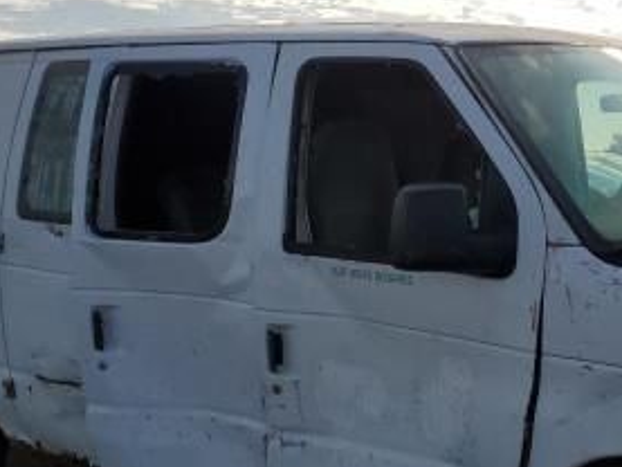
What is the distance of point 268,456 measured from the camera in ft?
14.3

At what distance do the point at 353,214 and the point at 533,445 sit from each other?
1.08 m

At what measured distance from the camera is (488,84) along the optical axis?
152 inches

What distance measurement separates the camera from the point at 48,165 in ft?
17.4

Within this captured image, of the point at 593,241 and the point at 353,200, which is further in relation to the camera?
the point at 353,200

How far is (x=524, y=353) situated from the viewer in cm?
360

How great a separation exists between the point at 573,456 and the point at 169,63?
2325mm

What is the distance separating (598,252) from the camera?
3.47 m

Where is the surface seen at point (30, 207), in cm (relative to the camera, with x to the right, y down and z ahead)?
(-120, -10, 533)

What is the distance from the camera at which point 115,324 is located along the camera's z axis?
4.86m

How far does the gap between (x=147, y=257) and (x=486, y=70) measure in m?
1.57

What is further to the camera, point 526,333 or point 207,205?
point 207,205

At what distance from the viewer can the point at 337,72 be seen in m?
4.32

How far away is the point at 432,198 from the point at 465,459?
873 millimetres

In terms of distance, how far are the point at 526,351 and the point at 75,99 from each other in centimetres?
249

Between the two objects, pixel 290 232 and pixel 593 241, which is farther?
pixel 290 232

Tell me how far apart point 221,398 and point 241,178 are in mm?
828

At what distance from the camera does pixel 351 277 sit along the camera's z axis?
13.3ft

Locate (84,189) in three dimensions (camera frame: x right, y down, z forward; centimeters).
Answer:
(-91, -17, 501)

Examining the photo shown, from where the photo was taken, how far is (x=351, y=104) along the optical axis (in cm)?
435

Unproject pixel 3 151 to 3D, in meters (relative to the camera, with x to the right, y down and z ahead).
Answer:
(-1.35, -0.36, 5.52)
